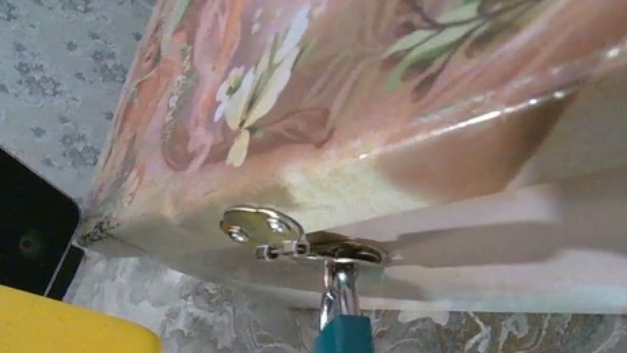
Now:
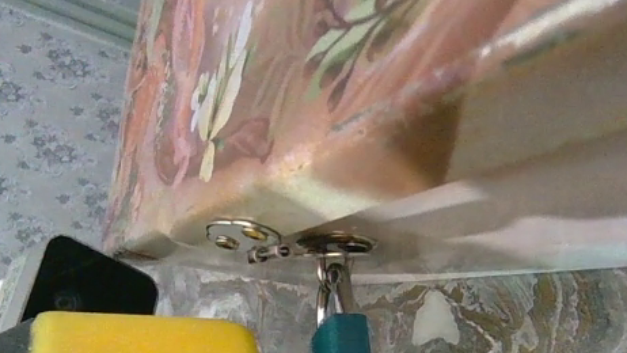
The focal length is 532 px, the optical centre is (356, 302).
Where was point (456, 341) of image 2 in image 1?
[444, 322]
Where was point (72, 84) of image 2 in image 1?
[71, 18]
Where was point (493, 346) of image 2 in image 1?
[481, 330]
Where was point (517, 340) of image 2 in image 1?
[507, 326]
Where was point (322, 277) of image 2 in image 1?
moved
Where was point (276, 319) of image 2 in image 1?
[254, 283]
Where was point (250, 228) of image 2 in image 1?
moved
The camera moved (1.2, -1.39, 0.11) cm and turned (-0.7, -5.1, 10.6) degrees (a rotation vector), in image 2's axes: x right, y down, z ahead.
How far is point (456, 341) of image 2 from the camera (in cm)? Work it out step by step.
In image 1: (444, 322)
Lens distortion: small
Without the rotation = (444, 322) rotated by (0.7, 5.1, -10.6) degrees = (495, 295)
Shift in y = 295 - 341 = -46 px
Pixels from centre = 295 - 302 = -7 px
Depth = (focal length · move down - pixels from centre · move ahead) / shift = (532 · (-1.39) - (-7) · 0.11) / (-46) = (-739.48 - (-0.77)) / (-46) = -738.71 / (-46) = 16.1 cm
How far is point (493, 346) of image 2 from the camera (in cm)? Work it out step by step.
In image 1: (481, 330)
Lens distortion: small
Without the rotation = (481, 330) rotated by (0.7, 5.1, -10.6) degrees = (534, 296)
Shift in y = 296 - 346 = -50 px
Pixels from centre = 296 - 302 = -6 px
Depth = (focal length · move down - pixels from centre · move ahead) / shift = (532 · (-1.39) - (-6) · 0.11) / (-50) = (-739.48 - (-0.66)) / (-50) = -738.82 / (-50) = 14.8 cm
